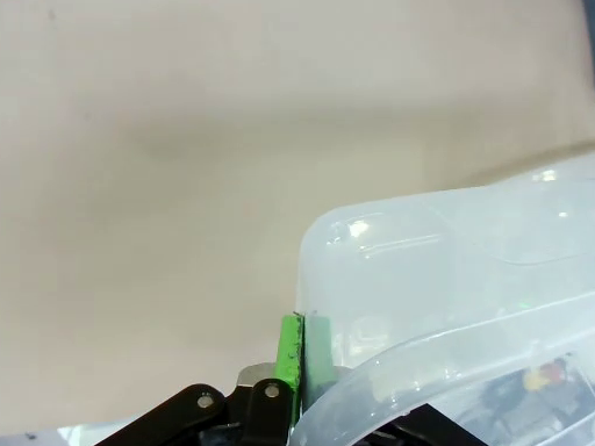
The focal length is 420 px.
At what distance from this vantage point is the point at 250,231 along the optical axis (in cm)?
38.6

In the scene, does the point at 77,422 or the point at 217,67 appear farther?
the point at 77,422

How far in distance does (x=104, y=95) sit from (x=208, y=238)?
0.157m

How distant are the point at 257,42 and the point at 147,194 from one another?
0.519 ft

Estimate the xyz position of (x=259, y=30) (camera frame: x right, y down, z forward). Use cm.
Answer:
(-2.9, -15.6, 31.7)

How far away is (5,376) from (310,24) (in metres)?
0.485

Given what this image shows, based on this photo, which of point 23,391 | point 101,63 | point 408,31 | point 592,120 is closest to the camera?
point 101,63

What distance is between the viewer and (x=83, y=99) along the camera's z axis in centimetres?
30.0

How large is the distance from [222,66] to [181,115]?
2.04 inches

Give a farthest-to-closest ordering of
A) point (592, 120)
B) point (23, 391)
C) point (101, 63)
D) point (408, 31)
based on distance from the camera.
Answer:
point (592, 120) > point (23, 391) > point (408, 31) > point (101, 63)

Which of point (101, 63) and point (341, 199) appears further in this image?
point (341, 199)

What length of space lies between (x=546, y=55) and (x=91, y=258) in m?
0.523

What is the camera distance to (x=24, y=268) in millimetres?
339

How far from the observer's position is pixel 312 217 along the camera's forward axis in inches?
15.61

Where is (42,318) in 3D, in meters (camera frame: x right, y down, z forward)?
(-0.256, 0.095, 0.363)

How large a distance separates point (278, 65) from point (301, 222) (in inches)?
5.74

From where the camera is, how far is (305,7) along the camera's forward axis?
12.53 inches

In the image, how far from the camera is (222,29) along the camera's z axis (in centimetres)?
30.9

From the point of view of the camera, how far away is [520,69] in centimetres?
39.1

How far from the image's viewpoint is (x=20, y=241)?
0.328 m

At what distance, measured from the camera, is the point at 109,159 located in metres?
0.325

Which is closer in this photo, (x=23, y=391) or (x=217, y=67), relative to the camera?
(x=217, y=67)

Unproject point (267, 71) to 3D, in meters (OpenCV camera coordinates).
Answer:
(-0.024, -0.125, 0.333)
